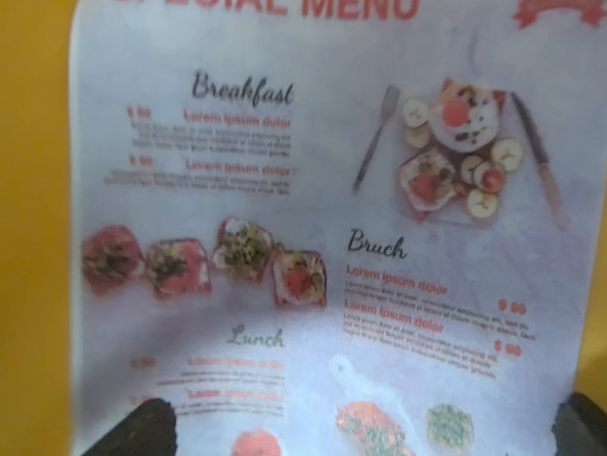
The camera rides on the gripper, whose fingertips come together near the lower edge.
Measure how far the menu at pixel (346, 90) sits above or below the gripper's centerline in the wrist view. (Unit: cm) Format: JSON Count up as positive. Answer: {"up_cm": 6.4}
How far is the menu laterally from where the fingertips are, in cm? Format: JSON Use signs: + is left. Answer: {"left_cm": 0.5}
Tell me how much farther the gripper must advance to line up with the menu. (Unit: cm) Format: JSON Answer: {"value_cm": 4.7}
